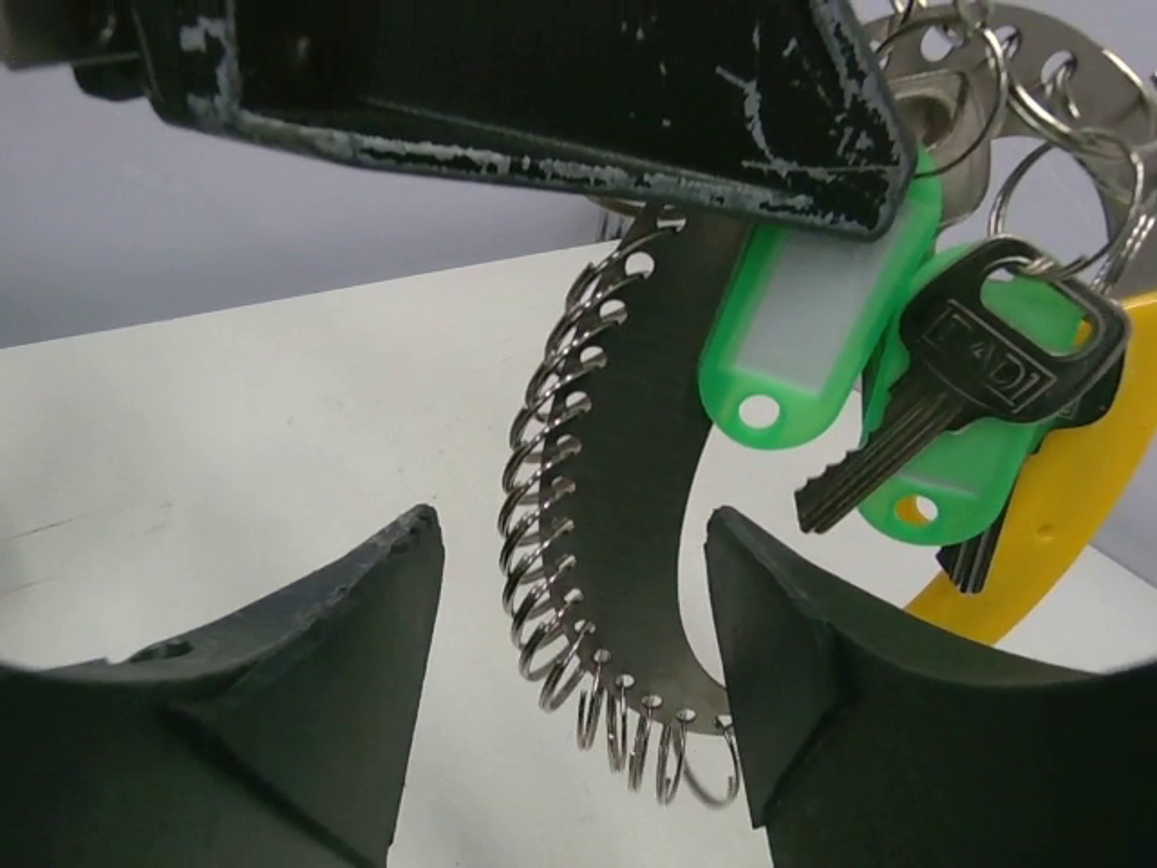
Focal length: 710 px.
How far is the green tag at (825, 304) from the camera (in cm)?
9.9
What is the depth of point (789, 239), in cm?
9.5
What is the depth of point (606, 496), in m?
0.12
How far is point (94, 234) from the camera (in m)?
0.57
